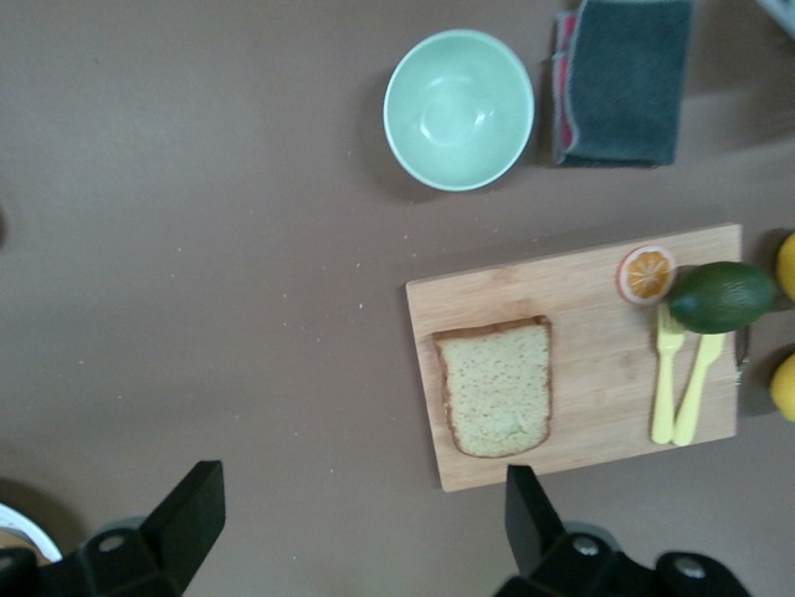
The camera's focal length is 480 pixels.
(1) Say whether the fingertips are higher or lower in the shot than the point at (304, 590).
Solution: higher
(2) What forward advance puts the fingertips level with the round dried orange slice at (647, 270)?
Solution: about 30 centimeters
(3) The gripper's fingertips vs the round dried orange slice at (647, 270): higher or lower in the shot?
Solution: lower
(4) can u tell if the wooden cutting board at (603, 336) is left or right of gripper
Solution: right
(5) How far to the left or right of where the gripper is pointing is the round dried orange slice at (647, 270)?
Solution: 25 centimeters right
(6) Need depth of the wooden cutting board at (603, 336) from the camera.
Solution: about 48 centimeters
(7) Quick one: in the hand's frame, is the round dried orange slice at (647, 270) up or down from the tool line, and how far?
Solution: 5 centimeters up
